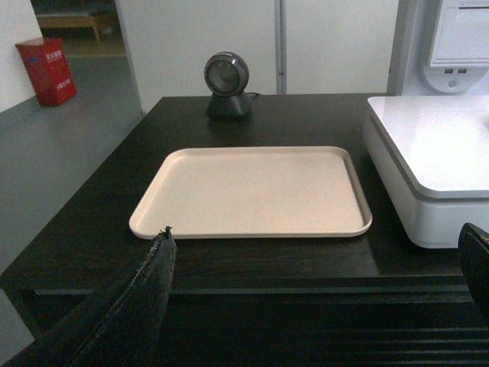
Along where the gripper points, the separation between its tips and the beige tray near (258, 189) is 0.342 metres.
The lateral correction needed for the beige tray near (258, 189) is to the left.
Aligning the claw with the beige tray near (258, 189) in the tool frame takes 0.043 metres left and 0.212 metres down.
